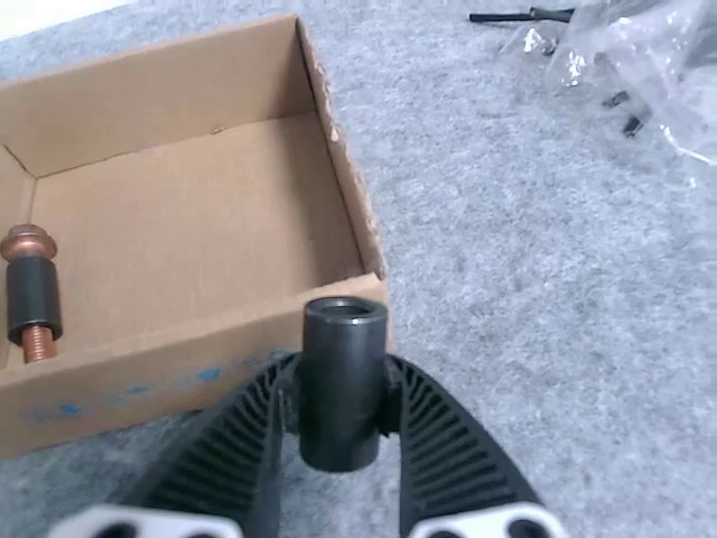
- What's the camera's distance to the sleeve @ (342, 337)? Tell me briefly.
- Roughly 4.3 inches from the viewpoint.
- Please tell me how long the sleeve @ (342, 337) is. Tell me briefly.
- I'd put the sleeve @ (342, 337) at 1.6 inches.
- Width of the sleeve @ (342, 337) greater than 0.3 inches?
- yes
